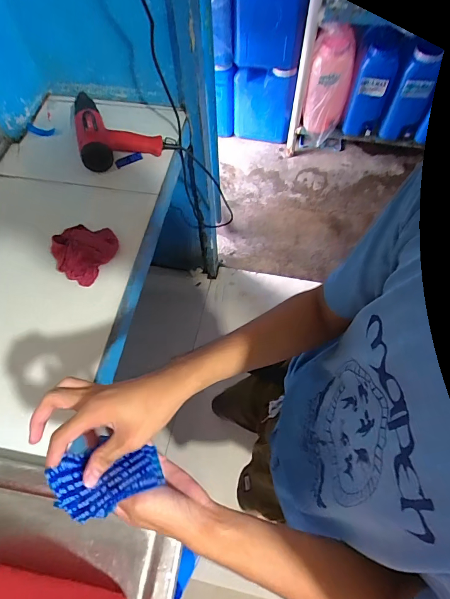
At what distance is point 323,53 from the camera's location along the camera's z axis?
142.8 cm

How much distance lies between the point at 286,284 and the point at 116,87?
3.252 ft

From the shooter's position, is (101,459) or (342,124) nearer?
(101,459)

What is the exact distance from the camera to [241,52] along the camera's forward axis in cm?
159.8

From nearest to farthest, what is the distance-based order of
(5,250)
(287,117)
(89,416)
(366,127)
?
(89,416)
(5,250)
(366,127)
(287,117)

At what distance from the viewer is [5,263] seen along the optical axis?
74.3 centimetres

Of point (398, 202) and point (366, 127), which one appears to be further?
point (366, 127)

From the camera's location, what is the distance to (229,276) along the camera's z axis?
1.612m

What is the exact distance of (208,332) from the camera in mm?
1423

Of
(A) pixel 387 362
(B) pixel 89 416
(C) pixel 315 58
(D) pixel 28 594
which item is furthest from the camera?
(C) pixel 315 58

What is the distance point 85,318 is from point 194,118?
0.568 m

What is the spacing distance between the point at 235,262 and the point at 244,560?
1.410m

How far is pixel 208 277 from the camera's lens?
1621mm

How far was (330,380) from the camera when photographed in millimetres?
433

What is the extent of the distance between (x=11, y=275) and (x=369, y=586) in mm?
774

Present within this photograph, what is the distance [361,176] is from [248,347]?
1750 mm

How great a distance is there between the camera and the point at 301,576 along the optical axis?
34.0 centimetres

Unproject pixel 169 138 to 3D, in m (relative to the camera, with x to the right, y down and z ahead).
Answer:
(-0.134, -0.389, 0.858)

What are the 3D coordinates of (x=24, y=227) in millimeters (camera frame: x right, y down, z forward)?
(-447, -162, 793)

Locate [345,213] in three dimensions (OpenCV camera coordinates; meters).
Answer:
(0.596, -0.426, 1.764)

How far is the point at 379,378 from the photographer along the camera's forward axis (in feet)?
0.987

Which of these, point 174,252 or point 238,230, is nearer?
point 174,252

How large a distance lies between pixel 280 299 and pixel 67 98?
1042 mm
